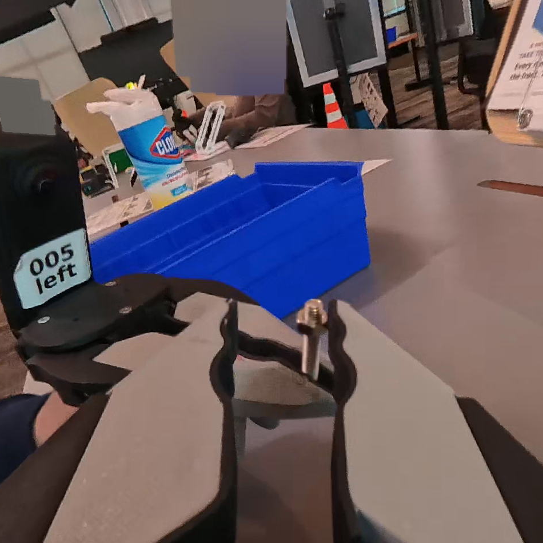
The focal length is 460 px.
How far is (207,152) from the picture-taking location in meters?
1.63

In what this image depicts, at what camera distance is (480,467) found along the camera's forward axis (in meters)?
0.07

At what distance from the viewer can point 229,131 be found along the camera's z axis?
5.476 feet

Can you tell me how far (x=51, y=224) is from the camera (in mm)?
220

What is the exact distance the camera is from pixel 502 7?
2.69 metres

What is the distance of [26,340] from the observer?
0.20 m

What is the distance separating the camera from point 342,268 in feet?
1.52

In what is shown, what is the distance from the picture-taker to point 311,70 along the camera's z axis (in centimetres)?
141.2
